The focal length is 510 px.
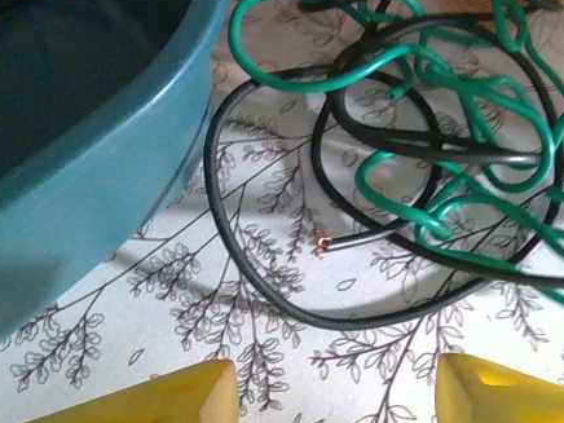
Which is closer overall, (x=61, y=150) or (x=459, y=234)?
(x=61, y=150)

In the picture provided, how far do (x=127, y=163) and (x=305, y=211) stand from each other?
6.0cm

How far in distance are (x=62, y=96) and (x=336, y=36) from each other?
90 millimetres

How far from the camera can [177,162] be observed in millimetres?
127

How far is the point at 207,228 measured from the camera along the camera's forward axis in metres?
0.147

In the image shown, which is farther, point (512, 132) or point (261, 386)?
point (512, 132)

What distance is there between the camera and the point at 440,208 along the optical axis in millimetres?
145

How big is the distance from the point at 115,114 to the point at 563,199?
5.05 inches

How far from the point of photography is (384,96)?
16.3 cm

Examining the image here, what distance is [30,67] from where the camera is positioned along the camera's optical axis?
16.2 cm

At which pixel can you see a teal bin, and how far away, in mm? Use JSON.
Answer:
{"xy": [65, 146], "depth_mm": 82}

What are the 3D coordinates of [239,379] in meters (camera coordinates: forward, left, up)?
(0.131, 0.011, -0.043)

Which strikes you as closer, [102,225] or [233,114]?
[102,225]

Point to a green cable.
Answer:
[489, 173]

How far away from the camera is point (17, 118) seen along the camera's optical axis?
0.156 meters

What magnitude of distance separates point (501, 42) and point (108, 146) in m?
0.140

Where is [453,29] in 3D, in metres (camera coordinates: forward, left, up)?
(0.172, -0.061, 0.065)

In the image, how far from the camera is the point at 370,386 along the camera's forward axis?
130mm

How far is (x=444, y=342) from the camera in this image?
134mm

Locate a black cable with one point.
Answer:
(295, 311)
